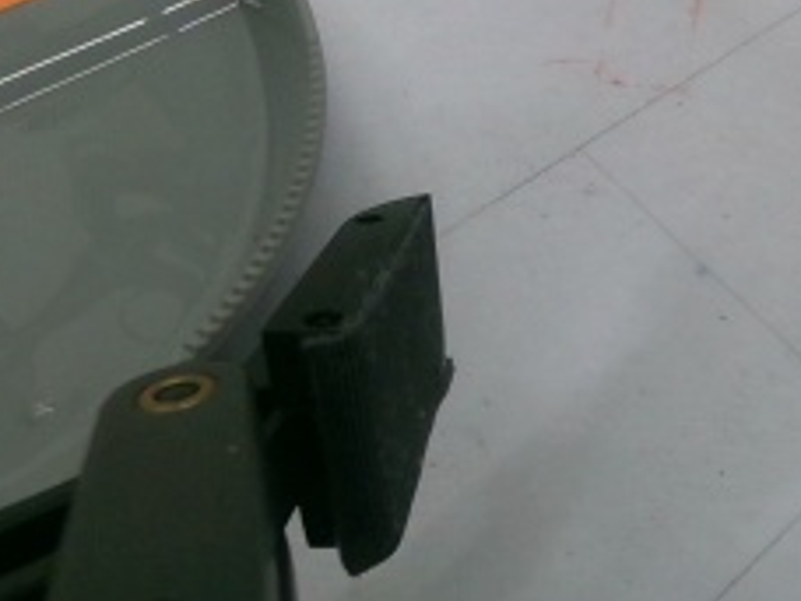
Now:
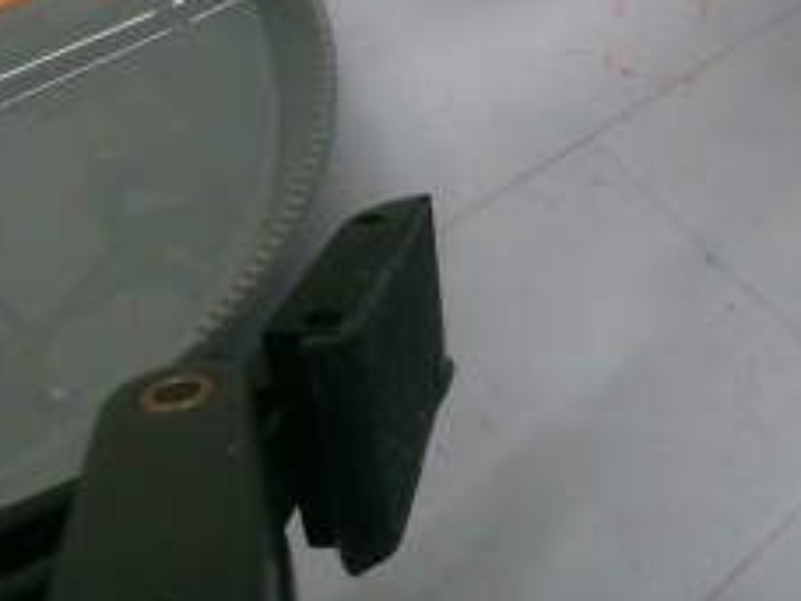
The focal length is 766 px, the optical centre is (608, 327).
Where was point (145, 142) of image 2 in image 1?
[132, 153]
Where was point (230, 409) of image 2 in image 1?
on the gripper
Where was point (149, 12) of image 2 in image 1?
[140, 19]
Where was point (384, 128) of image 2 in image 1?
[374, 139]
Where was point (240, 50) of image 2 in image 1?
[228, 61]
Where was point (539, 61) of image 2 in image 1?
[529, 71]
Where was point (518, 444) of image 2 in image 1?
[509, 458]
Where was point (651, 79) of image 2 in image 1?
[642, 88]
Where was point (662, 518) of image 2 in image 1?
[654, 531]
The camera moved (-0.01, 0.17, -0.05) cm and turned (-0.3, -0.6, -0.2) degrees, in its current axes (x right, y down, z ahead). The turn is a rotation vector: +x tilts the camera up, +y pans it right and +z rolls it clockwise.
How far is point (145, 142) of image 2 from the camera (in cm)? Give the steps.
In image 1: (132, 153)
Lens distortion: small
With the camera's turn undone = (132, 153) rotated by (0.3, 0.6, 0.2) degrees = (143, 148)
Disparity in y = 148 − 142 = 6 px, too small to triangulate
Estimated depth ≈ 17.2 cm
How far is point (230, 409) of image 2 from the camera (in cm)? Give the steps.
In image 1: it moves with the camera, so can't triangulate
Estimated depth ≈ 7.4 cm
